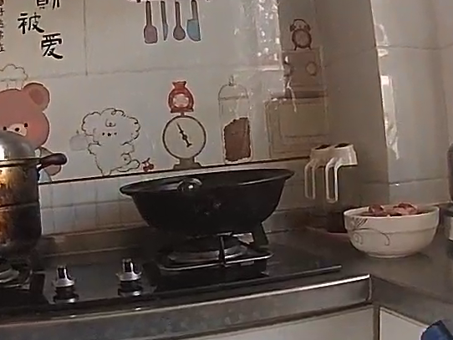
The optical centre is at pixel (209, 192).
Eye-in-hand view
Question: Using the camera axes x right, y down, z forward, what are the x, y, z coordinates of the black wok in inches?
Answer: (-0.1, 1.2, 33.1)

